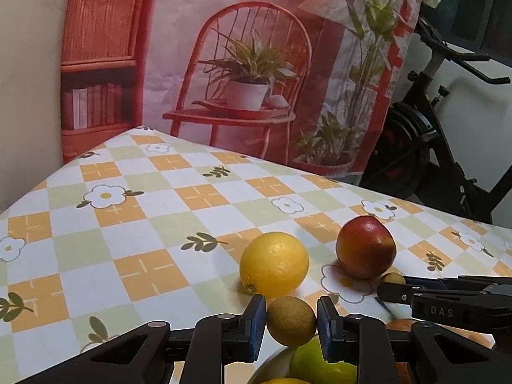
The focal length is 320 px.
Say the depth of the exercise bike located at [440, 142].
Roughly 122.1 centimeters.
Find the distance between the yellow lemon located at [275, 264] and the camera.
Roughly 24.6 centimeters.
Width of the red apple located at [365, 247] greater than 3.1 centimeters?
Yes.
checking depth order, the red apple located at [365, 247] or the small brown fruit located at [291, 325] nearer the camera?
The small brown fruit.
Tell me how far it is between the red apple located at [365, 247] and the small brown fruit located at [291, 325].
Roughly 17.0 centimeters.
